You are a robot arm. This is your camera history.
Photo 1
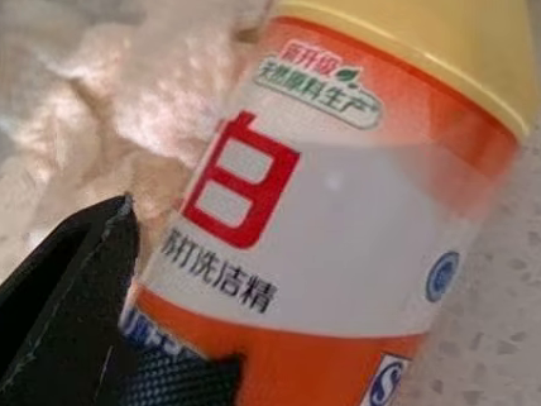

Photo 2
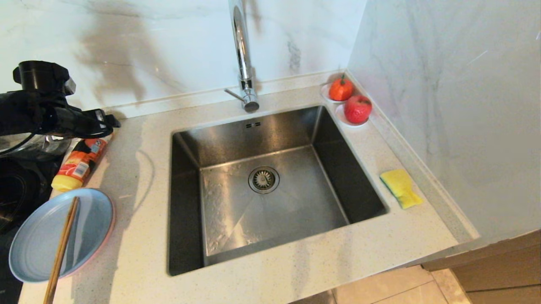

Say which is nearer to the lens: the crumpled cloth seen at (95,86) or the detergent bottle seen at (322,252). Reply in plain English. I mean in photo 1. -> Of the two, the crumpled cloth seen at (95,86) and the detergent bottle seen at (322,252), the one nearest the camera is the detergent bottle.
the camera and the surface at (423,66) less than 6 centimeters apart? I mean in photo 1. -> no
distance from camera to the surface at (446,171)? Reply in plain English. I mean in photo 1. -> The surface at (446,171) has a depth from the camera of 14.1 centimeters.
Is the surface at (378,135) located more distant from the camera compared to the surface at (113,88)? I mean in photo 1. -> no
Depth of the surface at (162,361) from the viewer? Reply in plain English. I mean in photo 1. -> Along the camera's viewing axis, the surface at (162,361) is 13.9 centimeters out.
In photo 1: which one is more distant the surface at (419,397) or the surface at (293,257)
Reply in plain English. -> Of the surface at (419,397) and the surface at (293,257), the more distant from the viewpoint is the surface at (419,397).
